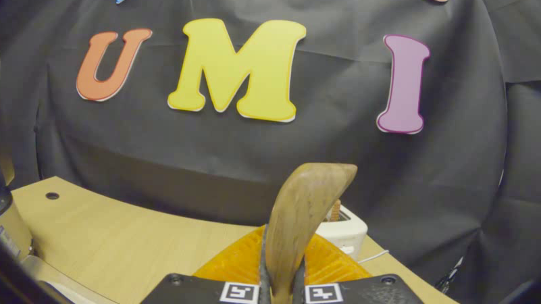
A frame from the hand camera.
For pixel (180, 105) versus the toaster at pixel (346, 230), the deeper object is pixel (180, 105).
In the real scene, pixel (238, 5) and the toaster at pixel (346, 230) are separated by 68.4 cm, point to point.
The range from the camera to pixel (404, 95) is 49.4 cm.
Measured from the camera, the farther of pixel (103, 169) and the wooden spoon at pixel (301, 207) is pixel (103, 169).
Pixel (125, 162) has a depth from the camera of 56.1 cm.
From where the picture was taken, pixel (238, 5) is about 50.8 cm away.
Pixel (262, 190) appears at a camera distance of 55.8 cm.
